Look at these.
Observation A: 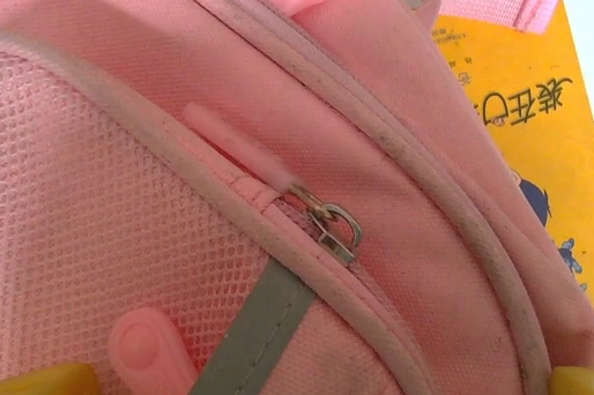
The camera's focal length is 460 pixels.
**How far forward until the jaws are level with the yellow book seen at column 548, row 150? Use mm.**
Approximately 150 mm.

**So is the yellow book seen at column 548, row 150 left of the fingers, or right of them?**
Right.

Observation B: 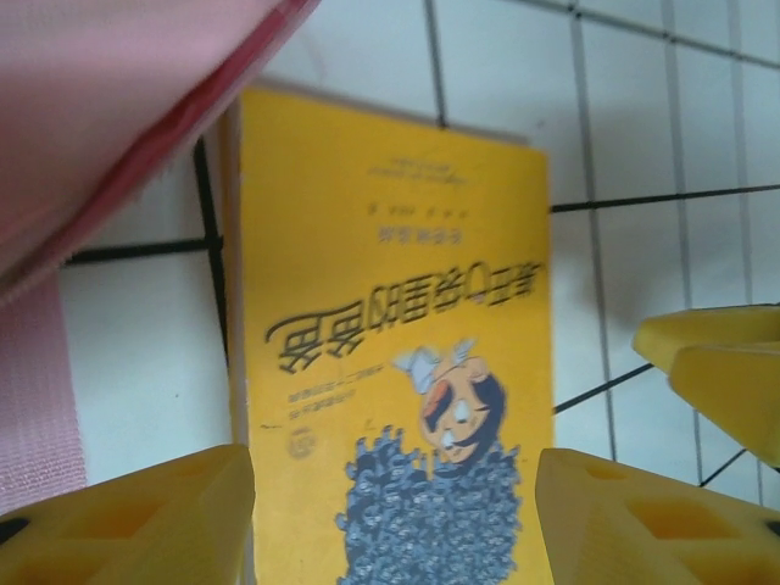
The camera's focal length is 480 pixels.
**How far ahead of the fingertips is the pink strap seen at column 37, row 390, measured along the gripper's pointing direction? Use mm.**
Approximately 30 mm.

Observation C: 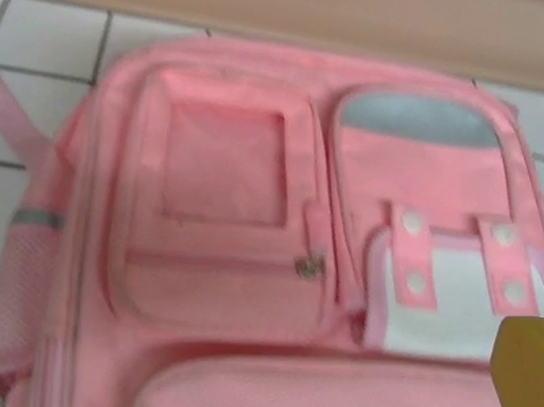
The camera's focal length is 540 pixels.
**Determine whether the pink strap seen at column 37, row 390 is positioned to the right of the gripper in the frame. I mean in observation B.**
No.

